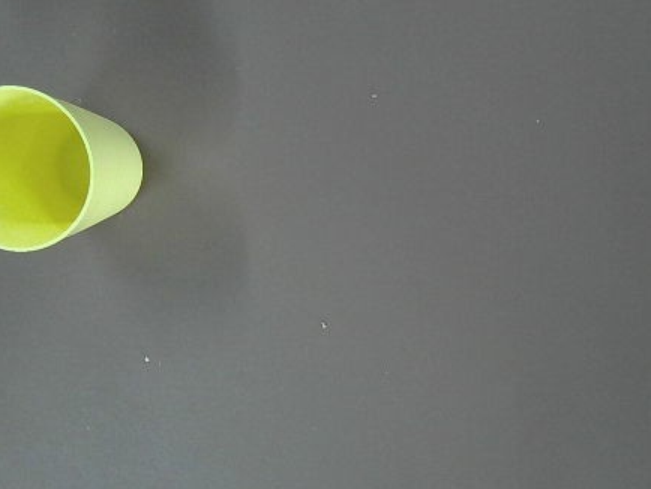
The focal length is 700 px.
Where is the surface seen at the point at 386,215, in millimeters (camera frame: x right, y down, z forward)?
(34, -16, 386)

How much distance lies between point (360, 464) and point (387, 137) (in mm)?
190

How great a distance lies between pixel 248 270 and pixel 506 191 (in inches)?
5.96

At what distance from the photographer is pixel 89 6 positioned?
395 millimetres

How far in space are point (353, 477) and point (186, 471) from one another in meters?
0.100

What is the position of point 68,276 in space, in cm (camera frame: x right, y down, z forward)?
(-14.9, 1.9, 41.8)

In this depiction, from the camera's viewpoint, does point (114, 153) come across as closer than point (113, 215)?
Yes

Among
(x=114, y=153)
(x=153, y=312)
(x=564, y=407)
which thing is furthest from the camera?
(x=153, y=312)

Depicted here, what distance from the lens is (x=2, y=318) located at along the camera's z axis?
427 mm

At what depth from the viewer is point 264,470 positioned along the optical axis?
0.416m

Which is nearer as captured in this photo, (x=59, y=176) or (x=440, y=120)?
(x=440, y=120)

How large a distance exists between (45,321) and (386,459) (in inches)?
8.49

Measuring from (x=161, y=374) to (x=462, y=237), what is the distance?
19.3 centimetres

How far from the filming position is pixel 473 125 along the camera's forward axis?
37.4 cm

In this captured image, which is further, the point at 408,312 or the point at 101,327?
the point at 101,327

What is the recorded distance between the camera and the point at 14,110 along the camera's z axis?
354 millimetres

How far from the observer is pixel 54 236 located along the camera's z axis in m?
0.354

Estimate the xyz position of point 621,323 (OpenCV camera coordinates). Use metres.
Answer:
(0.164, 0.044, 0.375)

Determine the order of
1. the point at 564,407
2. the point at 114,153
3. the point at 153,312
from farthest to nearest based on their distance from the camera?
the point at 153,312
the point at 564,407
the point at 114,153

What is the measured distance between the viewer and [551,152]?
1.212 ft

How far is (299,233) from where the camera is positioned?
0.395 meters

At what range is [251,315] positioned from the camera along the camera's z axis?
40.5 centimetres

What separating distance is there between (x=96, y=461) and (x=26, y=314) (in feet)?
0.320
